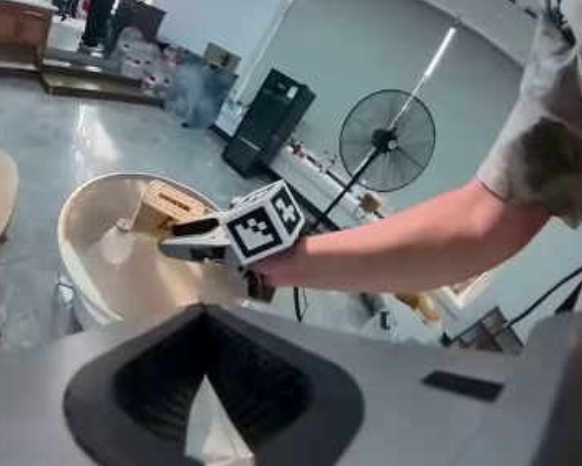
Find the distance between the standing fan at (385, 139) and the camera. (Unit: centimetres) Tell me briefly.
Seen from the camera, the standing fan at (385, 139) lies at a depth of 191 cm.
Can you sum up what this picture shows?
A person holds a gripper with a black-and-white marker cube over a round, pale tub or table in a room with a large fan.
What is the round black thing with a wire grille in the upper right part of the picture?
A large fan
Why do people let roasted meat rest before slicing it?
Resting helps the meat hold on to its juices, so less runs out when it is cut.
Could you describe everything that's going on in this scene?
A person's arm reaches in from the right, holding a gripper device with a cube covered in black-and-white markers over a round, pale tub or table. Behind it is a room with a shiny grey floor, a large black fan, a dark cabinet or fridge, and a group of clear plastic bottles. The dark and grey parts of another device fill the bottom of the view.
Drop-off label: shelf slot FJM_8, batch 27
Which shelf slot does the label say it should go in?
It should go in shelf slot FJM_8.
